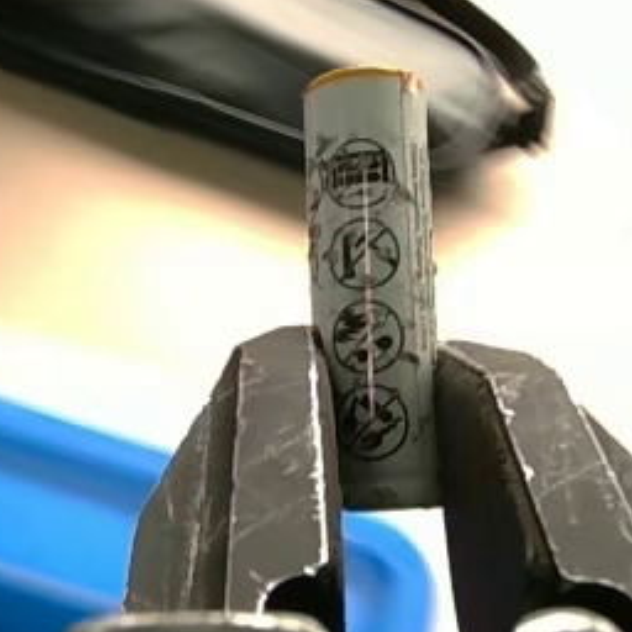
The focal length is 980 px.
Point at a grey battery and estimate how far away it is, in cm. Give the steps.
Pixel: (366, 282)
Endpoints: (364, 69), (381, 510)
Span in pixels = √((381 − 364)² + (510 − 69)²) = 441 px
Actual span ≈ 4.7 cm
Distance from the camera = focal length × actual span / span in pixels = 980 × 4.7 / 441 = 10.4 cm
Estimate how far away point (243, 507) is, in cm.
6.6
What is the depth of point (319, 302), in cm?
10.1
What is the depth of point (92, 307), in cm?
29.5
